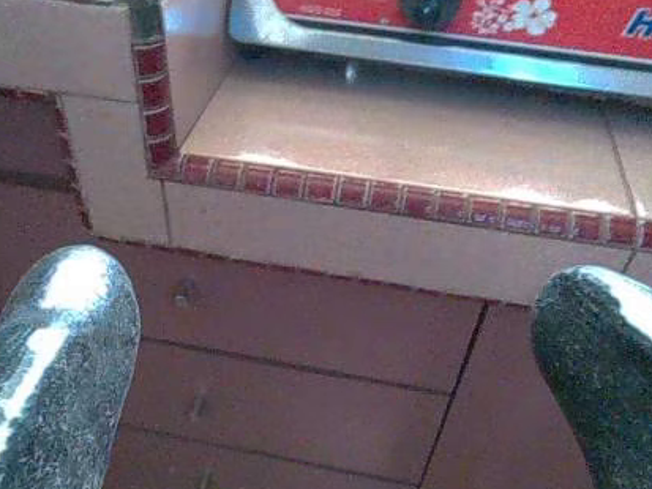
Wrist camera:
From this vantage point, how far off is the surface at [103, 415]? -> About 8.4 cm.
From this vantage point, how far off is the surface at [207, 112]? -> About 42.0 cm.
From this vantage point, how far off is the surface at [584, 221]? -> About 36.2 cm.
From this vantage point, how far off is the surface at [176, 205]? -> About 39.5 cm.
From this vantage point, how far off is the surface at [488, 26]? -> About 41.7 cm.
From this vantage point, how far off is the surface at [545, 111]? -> About 44.7 cm.
